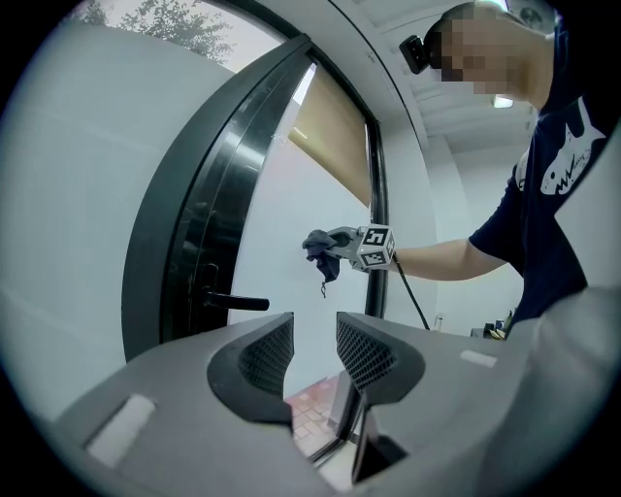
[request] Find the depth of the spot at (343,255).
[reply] 14.2 in.
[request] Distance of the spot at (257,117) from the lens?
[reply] 11.5 in.
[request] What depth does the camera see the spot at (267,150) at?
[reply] 13.6 in.
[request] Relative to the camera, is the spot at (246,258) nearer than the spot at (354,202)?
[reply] Yes.
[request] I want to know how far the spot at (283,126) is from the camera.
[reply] 15.1 in.
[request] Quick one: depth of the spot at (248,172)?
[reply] 11.9 in.
